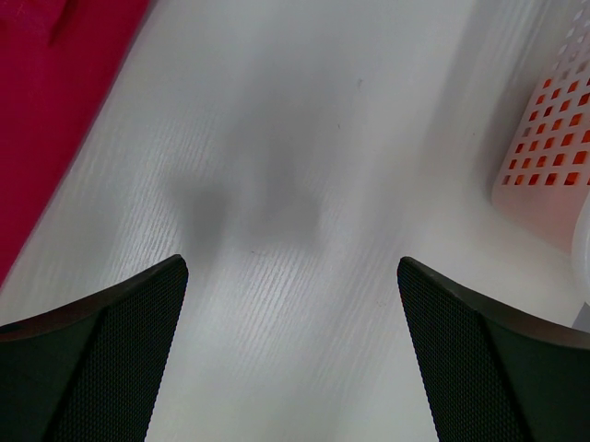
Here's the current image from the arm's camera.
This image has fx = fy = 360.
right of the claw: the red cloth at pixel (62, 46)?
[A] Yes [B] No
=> [B]
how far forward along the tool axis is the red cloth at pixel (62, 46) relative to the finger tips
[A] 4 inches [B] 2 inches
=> [A]
